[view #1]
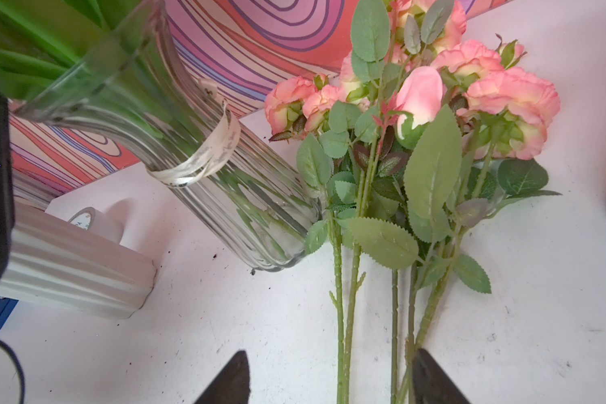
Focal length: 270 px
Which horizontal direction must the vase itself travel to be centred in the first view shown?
right
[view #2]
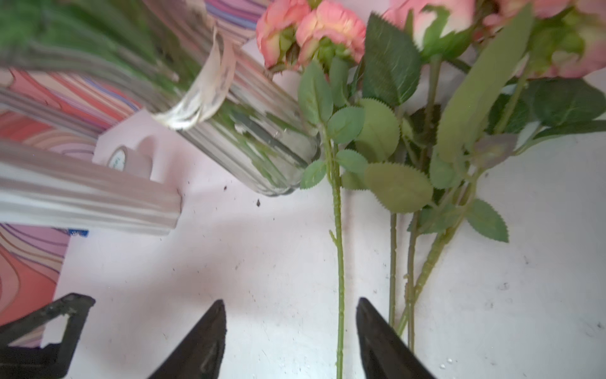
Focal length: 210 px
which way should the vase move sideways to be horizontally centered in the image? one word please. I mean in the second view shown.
right
